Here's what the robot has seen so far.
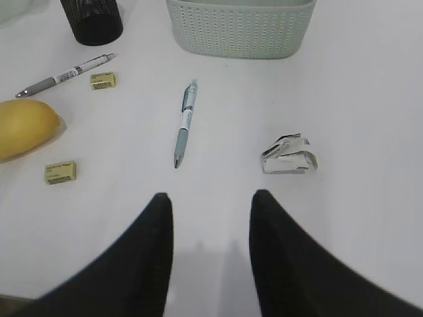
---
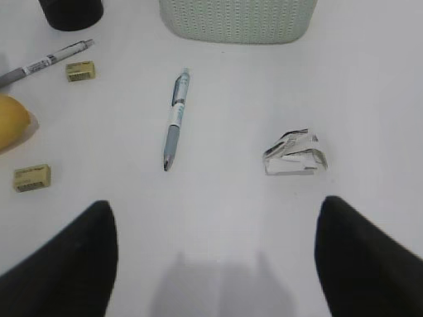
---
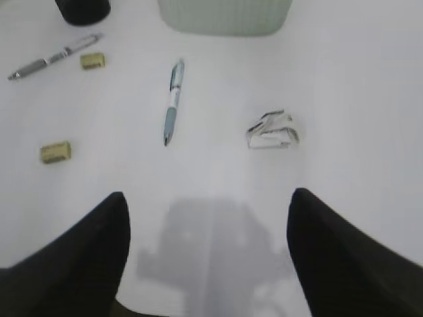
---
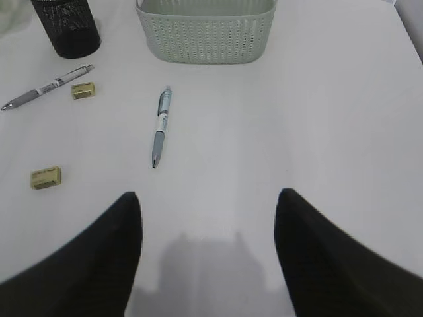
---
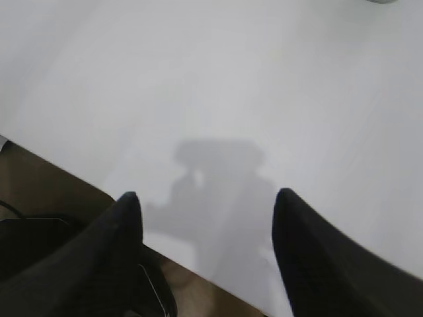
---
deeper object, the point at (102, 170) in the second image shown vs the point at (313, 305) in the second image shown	The point at (102, 170) in the second image shown
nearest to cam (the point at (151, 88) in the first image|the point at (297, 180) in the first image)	The point at (297, 180) in the first image
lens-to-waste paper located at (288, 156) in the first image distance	40.0 cm
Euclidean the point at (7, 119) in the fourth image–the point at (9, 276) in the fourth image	22.7 cm
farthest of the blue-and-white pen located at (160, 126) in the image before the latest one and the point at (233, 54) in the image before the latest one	The point at (233, 54) in the image before the latest one
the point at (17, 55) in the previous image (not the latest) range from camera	54.7 cm
